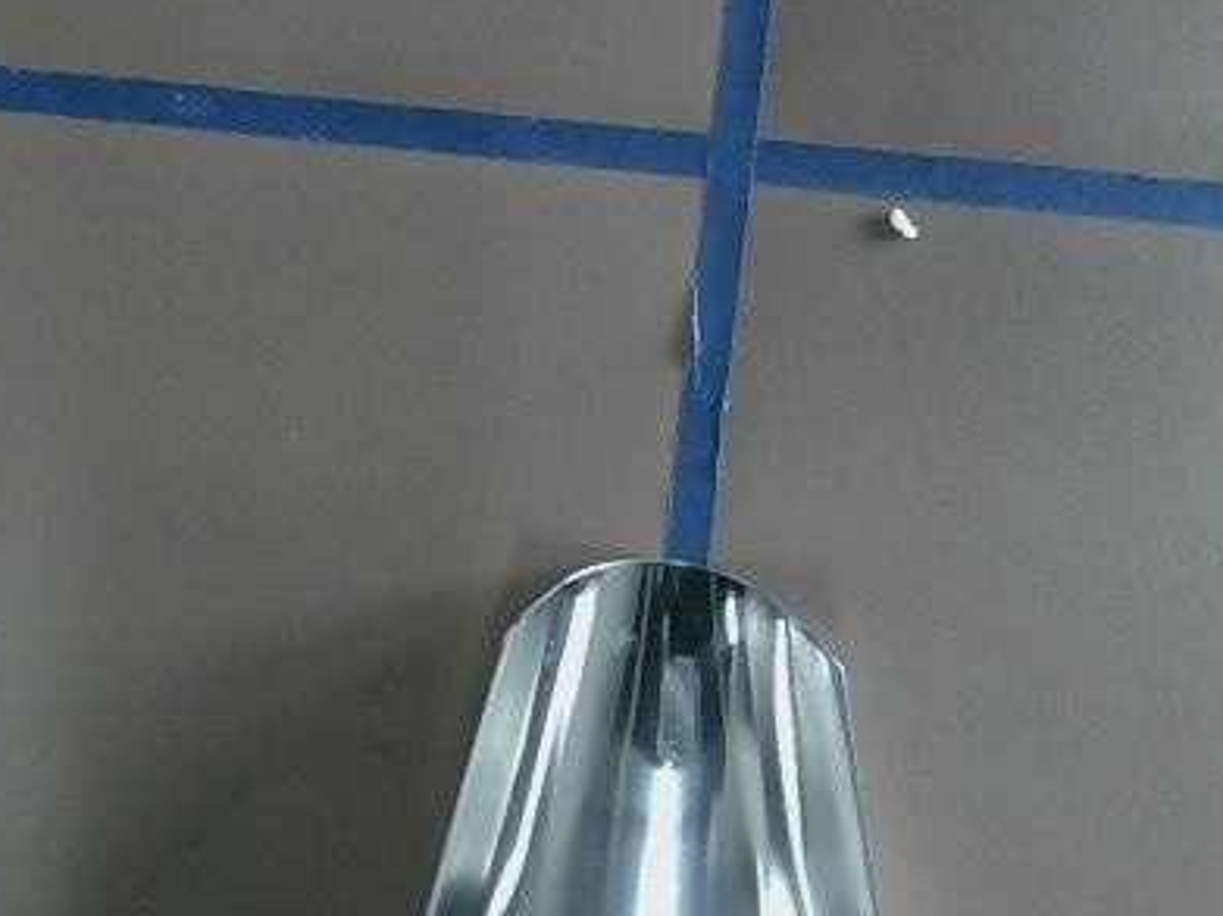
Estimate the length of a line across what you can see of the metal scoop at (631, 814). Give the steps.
True size ≈ 8.4 cm
Opposite edges: (455, 814), (858, 814)
Size in the image = 858 - 455 = 403 px
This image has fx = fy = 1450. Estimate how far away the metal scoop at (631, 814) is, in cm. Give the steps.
Depth = focal length · true size / size in the image = 1450 · 8.4 / 403 = 30.2 cm
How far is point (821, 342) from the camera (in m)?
0.316
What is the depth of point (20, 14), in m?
0.326
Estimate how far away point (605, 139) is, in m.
0.318
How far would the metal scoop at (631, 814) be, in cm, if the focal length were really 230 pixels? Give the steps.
Depth = focal length · true size / size in the image = 230 · 8.4 / 403 = 4.8 cm
